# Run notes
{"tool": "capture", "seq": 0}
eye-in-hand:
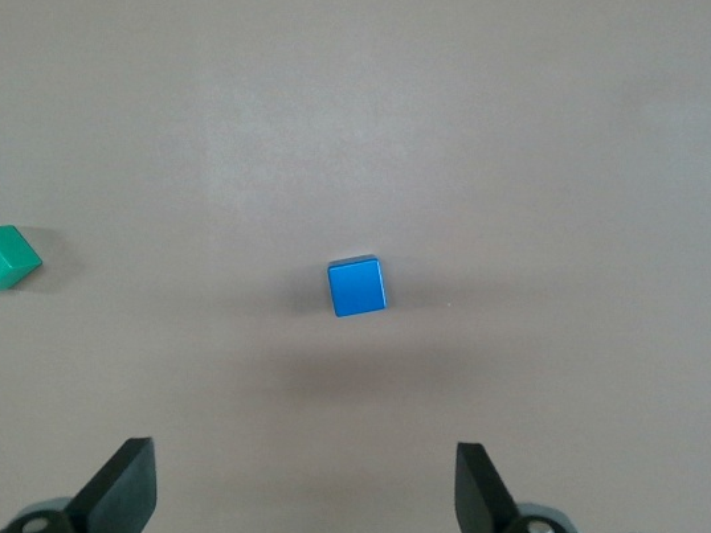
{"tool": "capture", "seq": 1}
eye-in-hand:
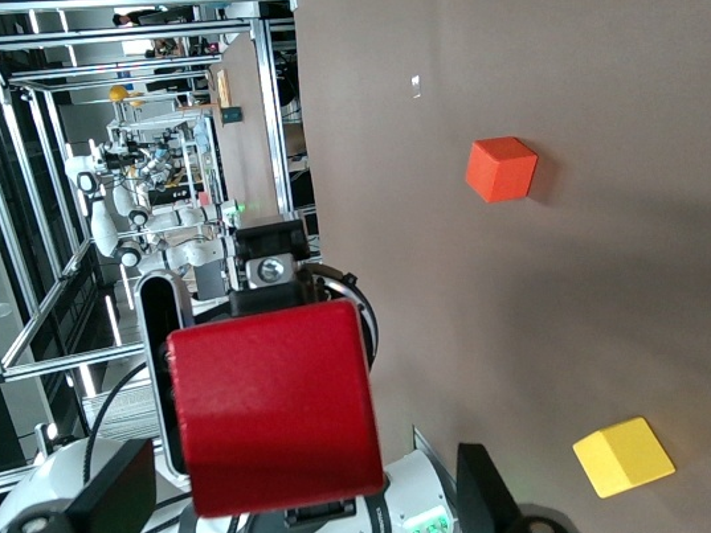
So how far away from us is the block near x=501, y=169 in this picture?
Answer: In this image, the depth of the block near x=501, y=169 is roughly 0.516 m.
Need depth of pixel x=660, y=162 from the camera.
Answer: The camera depth at pixel x=660, y=162 is 0.393 m.
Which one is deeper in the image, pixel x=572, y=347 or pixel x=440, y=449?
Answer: Comparing how far pixel x=440, y=449 and pixel x=572, y=347 are from the camera, the farther is pixel x=440, y=449.
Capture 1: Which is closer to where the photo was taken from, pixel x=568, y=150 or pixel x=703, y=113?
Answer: When pixel x=568, y=150 and pixel x=703, y=113 are compared by distance to the camera, the closer is pixel x=703, y=113.
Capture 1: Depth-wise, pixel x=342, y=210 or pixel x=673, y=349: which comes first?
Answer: When pixel x=342, y=210 and pixel x=673, y=349 are compared by distance to the camera, the closer is pixel x=673, y=349.
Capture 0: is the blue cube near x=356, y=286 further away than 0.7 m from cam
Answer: no
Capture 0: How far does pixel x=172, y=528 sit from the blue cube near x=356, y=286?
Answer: The distance from the blue cube near x=356, y=286 to pixel x=172, y=528 is 0.355 m.
